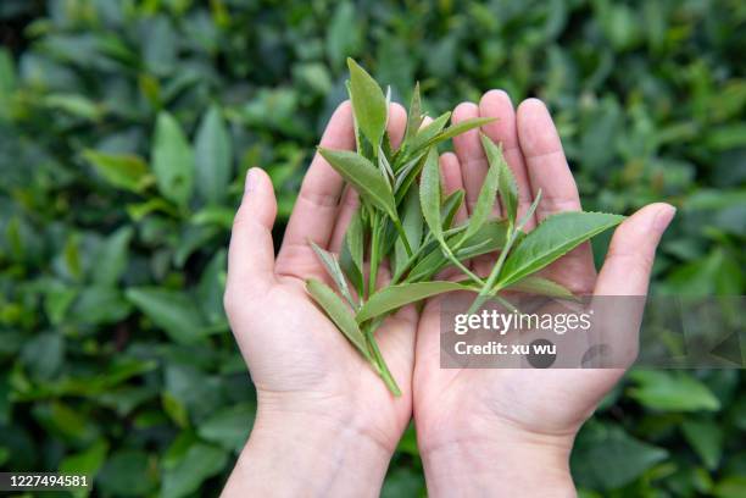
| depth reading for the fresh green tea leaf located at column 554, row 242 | 16.7 in. |
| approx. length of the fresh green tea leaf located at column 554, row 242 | 2.4 in. |
